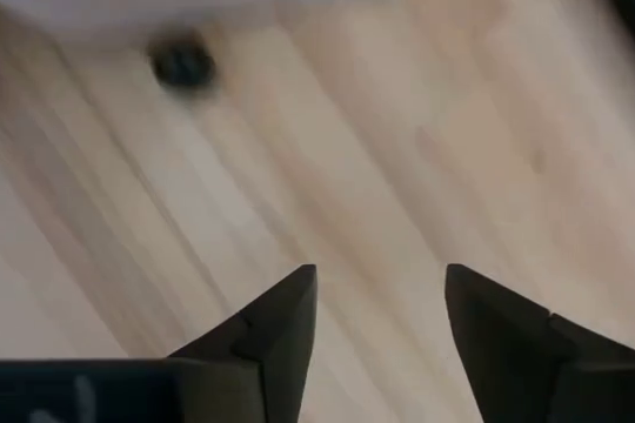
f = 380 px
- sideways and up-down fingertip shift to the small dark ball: Left by 8.1 centimetres, up by 5.9 centimetres
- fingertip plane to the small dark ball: 7.4 centimetres
